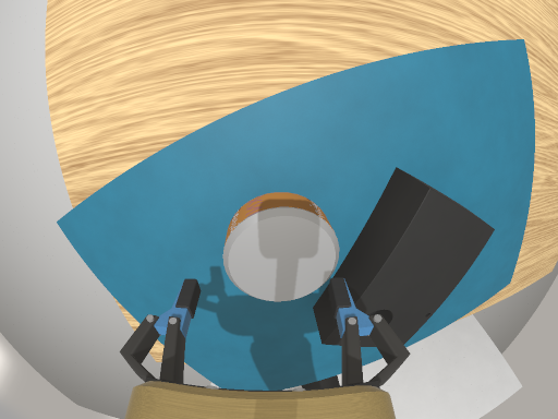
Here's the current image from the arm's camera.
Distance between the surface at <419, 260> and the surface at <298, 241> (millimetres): 97
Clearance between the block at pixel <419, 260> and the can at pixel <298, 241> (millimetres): 24
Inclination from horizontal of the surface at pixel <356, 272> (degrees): 90
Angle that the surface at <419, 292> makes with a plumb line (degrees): 90
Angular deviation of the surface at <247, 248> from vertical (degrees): 90
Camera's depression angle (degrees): 64
